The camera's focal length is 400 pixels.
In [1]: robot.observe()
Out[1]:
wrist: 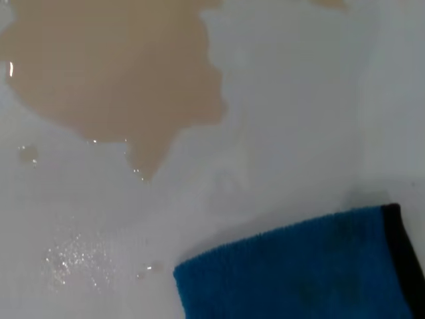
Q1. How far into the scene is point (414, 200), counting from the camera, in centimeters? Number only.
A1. 22.3

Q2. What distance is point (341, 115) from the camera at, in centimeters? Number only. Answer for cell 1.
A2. 23.1

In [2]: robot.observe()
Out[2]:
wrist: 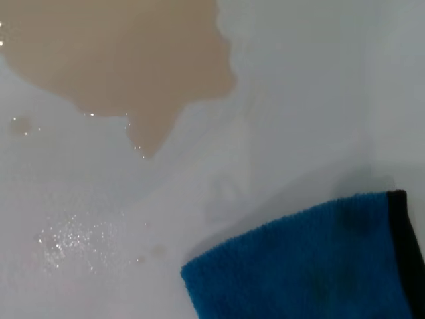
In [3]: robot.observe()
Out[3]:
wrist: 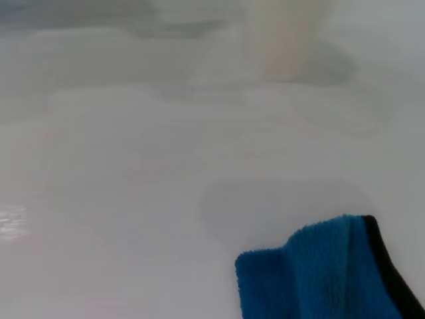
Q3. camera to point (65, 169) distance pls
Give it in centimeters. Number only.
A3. 25.1

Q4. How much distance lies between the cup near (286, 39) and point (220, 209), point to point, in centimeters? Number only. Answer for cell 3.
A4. 14.7

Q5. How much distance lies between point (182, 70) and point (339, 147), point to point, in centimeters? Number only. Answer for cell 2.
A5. 9.2

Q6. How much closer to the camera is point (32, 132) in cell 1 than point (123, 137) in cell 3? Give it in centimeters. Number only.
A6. 3.8

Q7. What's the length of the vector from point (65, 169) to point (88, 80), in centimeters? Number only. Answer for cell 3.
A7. 8.2

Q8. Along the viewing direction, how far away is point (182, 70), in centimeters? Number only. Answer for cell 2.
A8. 21.2

